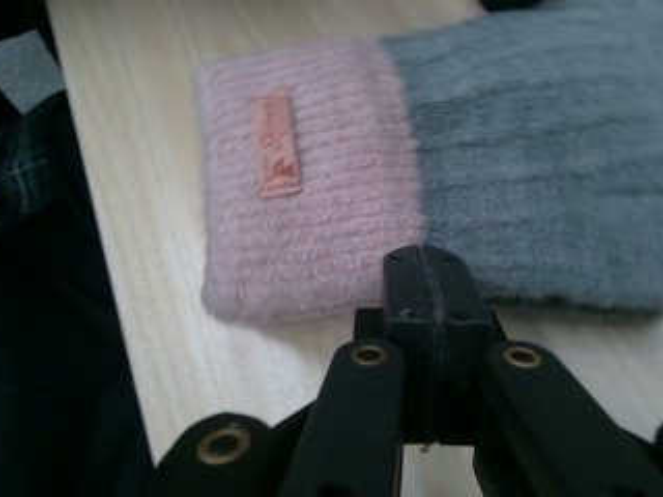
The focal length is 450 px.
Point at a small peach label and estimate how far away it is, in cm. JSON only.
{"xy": [276, 143], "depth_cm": 12.5}
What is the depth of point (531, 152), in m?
0.115
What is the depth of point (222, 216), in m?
0.118
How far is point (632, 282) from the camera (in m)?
0.094
